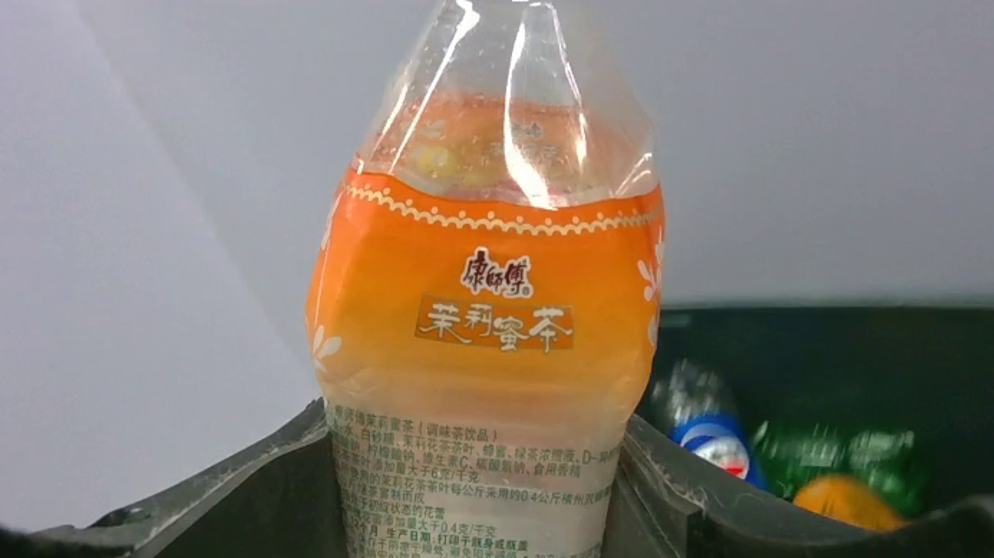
Operator: What lateral offset separates the bottle at pixel (486, 277) from the gripper's fingertips in centimetres?
Robot: right by 0.3
